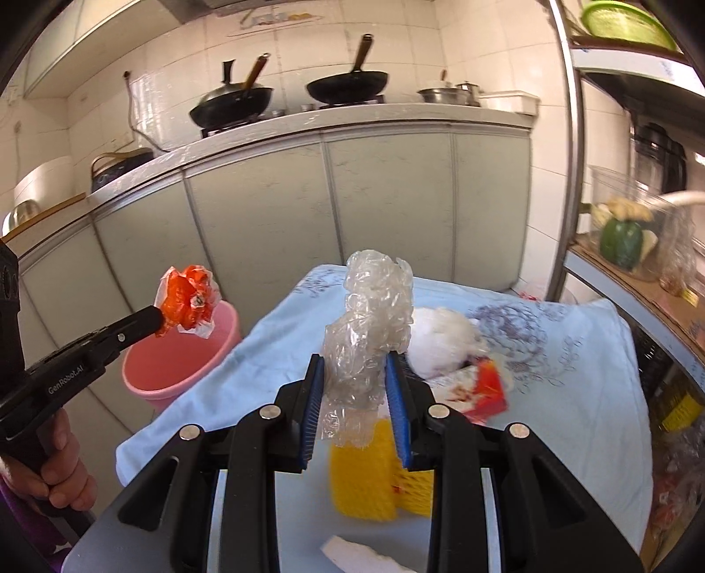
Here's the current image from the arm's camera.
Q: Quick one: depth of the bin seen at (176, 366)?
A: 42.5 centimeters
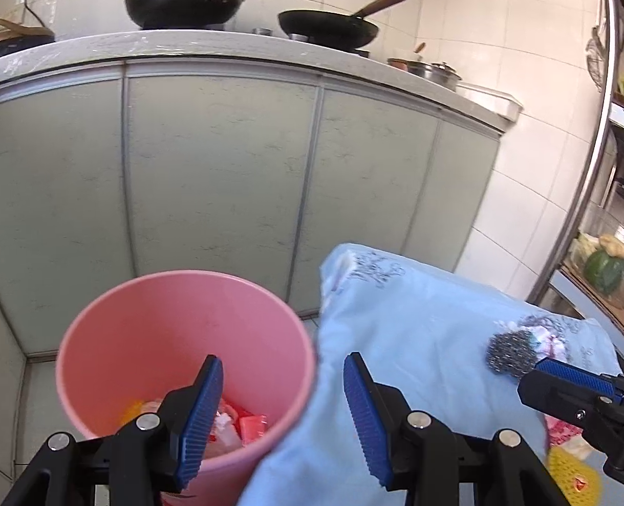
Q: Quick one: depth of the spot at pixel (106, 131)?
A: 45.6 centimeters
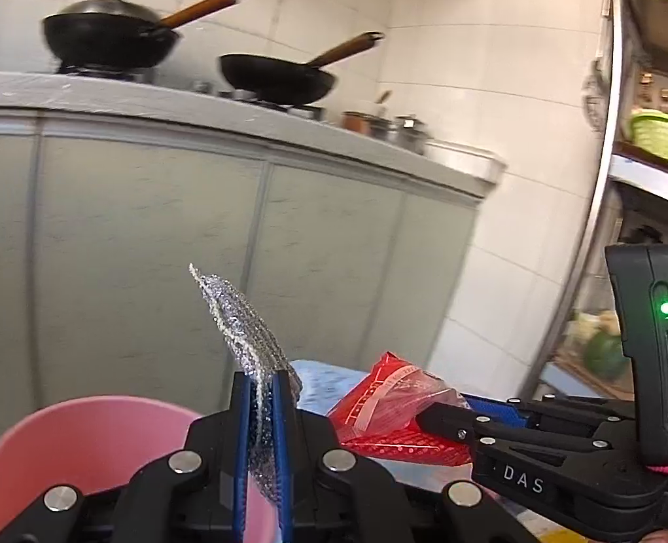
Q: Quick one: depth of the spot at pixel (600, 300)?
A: 61.8 centimeters
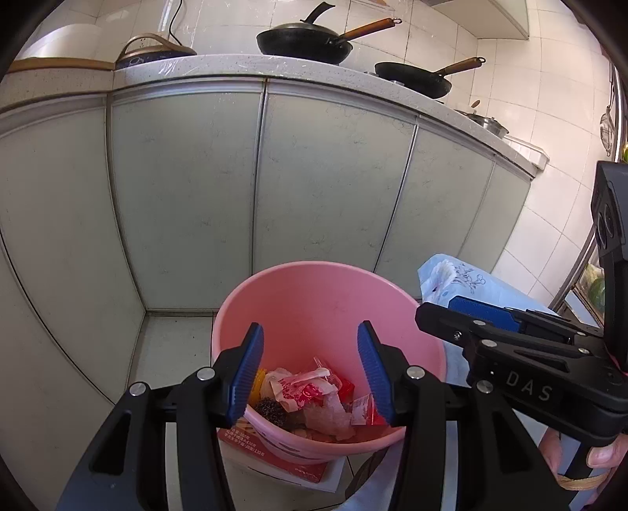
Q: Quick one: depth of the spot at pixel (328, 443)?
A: 12.8 centimeters
